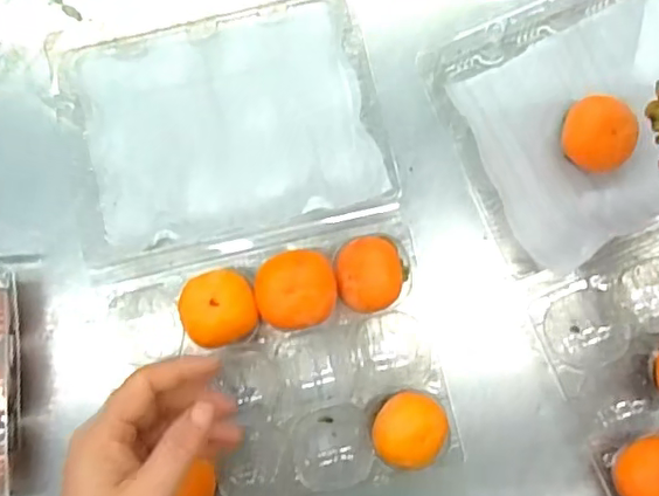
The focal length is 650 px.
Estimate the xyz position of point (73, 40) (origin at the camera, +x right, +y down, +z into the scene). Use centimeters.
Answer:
(-18.7, -15.1, 47.3)

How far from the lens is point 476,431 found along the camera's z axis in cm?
45.6

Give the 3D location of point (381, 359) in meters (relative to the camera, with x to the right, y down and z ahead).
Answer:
(0.036, 0.078, 0.455)

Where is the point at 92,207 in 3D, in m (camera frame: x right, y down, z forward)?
(-0.168, -0.029, 0.461)

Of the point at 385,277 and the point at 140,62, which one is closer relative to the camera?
the point at 385,277

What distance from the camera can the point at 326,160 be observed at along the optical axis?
465 mm

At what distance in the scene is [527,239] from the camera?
44.2 cm

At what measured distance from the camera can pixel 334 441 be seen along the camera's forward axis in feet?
1.490

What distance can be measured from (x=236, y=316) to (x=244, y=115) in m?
0.146

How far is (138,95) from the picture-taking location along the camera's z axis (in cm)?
46.8

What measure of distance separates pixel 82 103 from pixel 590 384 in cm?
41.2

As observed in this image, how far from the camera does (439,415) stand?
0.427 meters

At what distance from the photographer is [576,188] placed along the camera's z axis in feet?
1.490

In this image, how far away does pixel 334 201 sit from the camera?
0.446 meters

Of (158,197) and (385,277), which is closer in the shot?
(385,277)

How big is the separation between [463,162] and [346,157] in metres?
0.082

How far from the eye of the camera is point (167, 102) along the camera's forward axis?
468mm

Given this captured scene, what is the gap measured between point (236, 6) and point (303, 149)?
11.8 centimetres

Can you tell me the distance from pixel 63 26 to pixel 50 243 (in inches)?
6.26

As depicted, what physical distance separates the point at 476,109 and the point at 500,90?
0.079 ft
